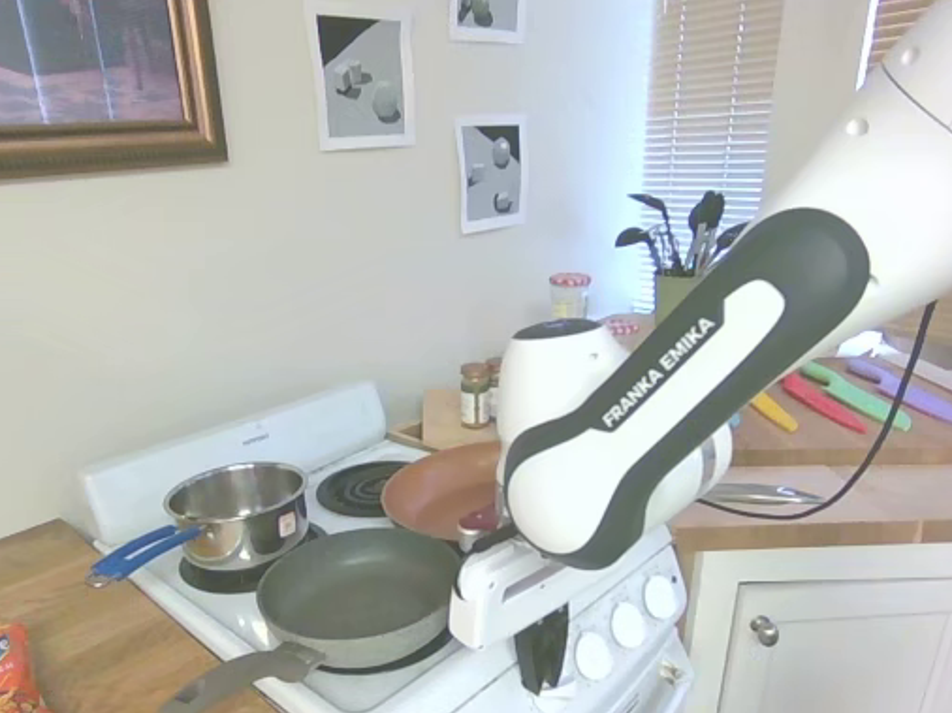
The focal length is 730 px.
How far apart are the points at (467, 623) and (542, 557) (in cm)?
8.4
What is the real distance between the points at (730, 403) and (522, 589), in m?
0.278
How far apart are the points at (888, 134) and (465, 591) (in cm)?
39.7
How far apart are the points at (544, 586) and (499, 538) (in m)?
0.072
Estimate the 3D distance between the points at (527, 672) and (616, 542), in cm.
28.8
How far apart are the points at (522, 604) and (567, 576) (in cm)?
5.7
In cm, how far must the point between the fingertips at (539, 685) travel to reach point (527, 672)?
2.6
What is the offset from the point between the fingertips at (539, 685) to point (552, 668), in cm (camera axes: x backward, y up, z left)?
1.5, 2.1, -0.9
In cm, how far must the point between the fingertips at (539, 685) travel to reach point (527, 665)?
3.6
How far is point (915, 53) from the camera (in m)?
0.326
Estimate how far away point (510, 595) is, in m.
0.603
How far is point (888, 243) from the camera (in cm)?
33.5
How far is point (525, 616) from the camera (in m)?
0.622
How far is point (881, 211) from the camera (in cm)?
33.5
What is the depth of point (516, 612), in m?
0.613
